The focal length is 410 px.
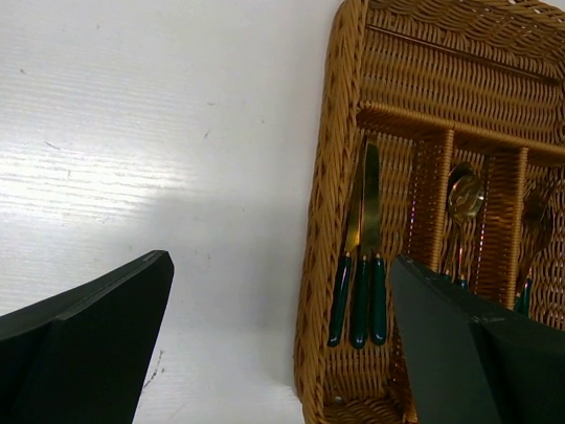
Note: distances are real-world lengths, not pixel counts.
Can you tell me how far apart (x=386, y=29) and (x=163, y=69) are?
204 mm

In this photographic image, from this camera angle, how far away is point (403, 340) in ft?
0.433

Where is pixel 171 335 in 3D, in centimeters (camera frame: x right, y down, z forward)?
(-9.1, 10.1, 33.6)

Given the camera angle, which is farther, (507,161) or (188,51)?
(507,161)

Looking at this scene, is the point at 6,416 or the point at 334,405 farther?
the point at 334,405

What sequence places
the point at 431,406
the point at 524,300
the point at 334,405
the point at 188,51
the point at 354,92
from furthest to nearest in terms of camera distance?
the point at 524,300, the point at 334,405, the point at 188,51, the point at 354,92, the point at 431,406

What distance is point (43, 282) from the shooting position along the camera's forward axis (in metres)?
0.310

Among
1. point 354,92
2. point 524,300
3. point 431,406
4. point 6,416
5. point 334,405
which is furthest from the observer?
point 524,300

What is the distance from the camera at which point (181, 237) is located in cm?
33.8

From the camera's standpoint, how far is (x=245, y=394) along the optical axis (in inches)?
13.95

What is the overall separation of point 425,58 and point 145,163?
0.278m

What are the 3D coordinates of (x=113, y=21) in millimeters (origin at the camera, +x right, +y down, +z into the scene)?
(-131, -148, 323)

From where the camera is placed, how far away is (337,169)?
31.3 centimetres

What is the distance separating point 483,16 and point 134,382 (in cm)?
41.5

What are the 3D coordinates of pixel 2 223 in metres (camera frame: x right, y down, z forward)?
(-0.204, 0.009, 0.303)

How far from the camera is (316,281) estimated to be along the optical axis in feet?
1.032

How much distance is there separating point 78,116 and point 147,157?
57mm

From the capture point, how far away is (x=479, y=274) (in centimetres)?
40.2

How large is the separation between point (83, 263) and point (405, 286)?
10.62 inches

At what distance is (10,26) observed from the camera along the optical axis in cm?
30.3

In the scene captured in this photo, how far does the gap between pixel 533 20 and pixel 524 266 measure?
24.1 centimetres

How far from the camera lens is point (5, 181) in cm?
30.3

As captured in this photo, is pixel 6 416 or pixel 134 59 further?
pixel 134 59
